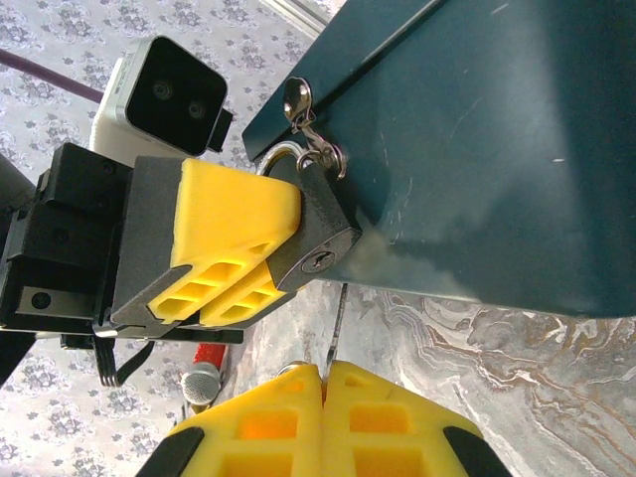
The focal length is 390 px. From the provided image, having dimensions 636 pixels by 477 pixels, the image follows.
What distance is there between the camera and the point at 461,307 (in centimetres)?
21.5

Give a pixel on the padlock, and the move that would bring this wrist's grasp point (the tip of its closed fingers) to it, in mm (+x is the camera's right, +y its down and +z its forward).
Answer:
[319,235], offset (-1, -37, 17)

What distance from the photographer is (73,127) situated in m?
0.609

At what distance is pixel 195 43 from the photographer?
0.673 metres

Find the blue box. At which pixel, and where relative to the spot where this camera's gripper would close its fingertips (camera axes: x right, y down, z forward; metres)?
(477, 148), offset (0.029, -0.052, -0.021)

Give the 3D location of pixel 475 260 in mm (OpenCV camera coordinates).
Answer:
(31, 4, 78)

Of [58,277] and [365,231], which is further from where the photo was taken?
[58,277]

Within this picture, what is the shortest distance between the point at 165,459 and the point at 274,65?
0.761 meters

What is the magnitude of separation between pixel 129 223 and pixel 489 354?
168 millimetres

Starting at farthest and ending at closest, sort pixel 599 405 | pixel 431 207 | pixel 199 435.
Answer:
pixel 599 405 > pixel 431 207 > pixel 199 435

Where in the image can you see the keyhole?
(316, 261)

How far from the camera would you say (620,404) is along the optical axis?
132 mm

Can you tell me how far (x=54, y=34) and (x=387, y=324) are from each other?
2.235 ft

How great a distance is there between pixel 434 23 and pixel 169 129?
137mm

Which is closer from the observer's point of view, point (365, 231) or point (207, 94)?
point (365, 231)

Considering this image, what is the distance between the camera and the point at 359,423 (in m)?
0.071

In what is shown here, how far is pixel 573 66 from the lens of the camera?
0.184 feet

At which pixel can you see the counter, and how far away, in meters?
(477, 347), 0.193 meters

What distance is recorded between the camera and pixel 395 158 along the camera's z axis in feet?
0.315

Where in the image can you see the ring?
(316, 150)

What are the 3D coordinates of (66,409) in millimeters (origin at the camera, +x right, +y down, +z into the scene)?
(-403, 272, 611)

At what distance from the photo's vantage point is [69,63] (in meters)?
0.606
